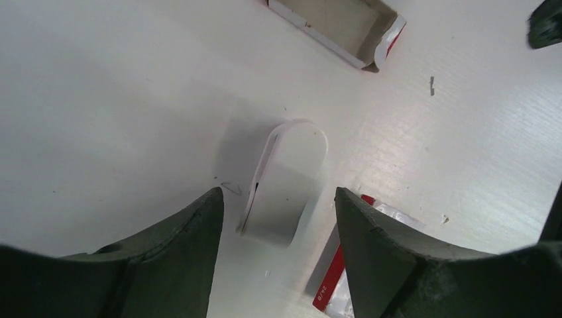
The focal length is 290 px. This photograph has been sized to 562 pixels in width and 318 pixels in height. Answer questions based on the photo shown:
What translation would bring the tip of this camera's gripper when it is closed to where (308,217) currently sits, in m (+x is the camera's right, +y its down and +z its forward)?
(0.016, 0.015, 0.014)

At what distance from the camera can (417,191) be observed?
17.5 centimetres

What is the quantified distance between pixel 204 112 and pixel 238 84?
0.024 m

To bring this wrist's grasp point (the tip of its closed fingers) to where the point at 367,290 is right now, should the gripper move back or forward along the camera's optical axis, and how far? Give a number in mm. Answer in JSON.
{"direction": "back", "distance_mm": 53}

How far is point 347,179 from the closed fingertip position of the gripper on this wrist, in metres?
0.044

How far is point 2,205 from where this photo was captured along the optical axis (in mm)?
140

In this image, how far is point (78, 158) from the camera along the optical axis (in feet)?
0.476

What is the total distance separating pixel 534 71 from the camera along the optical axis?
0.190 meters

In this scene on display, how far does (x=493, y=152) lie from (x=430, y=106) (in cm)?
5.4

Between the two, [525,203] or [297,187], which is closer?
[297,187]

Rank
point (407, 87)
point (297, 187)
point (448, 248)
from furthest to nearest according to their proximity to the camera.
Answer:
point (407, 87) > point (297, 187) > point (448, 248)

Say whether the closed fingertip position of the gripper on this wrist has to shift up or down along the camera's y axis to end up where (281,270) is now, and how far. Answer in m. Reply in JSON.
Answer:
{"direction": "down", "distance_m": 0.044}

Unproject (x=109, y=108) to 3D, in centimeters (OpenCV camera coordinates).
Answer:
(-9.1, -2.7, 14.8)

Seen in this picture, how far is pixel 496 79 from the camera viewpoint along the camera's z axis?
0.608 feet

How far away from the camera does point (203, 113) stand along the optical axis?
155 mm

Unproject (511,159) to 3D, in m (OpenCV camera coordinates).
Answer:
(0.150, -0.001, 0.186)

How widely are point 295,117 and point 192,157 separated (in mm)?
61

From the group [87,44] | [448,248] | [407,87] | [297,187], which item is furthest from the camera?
[407,87]

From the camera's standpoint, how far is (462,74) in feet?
0.594

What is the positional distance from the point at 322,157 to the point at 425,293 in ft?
0.228

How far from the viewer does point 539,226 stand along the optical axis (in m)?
0.189

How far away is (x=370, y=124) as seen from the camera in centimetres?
17.0

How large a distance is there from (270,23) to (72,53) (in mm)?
105

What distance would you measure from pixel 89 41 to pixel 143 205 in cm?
8.9

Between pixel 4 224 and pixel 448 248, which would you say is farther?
pixel 4 224

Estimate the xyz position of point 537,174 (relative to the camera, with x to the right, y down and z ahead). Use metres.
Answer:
(0.170, 0.009, 0.189)
